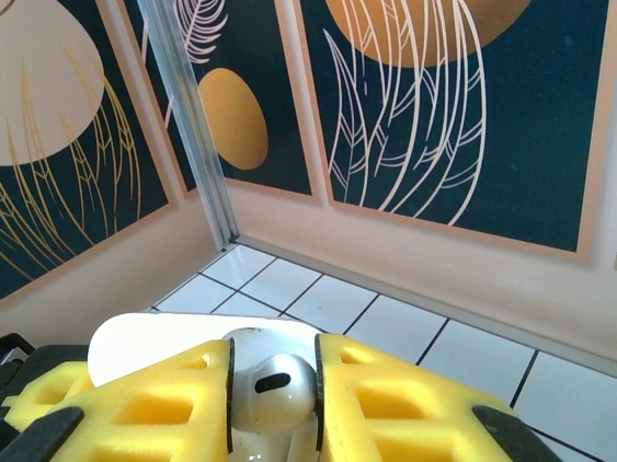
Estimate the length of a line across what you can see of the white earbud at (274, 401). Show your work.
True span ≈ 1.4 cm
Edge pixels: (274, 356), (274, 431)
Span in the image = 431 - 356 = 75 px
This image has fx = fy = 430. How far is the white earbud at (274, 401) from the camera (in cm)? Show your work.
Depth = focal length · true span / span in the image = 430 · 1.4 / 75 = 8.0 cm
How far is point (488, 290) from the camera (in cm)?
53.5
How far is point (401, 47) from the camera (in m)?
0.466
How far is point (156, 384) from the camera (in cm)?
7.1
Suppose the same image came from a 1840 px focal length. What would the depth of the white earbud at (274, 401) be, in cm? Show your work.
Depth = focal length · true span / span in the image = 1840 · 1.4 / 75 = 34.3 cm
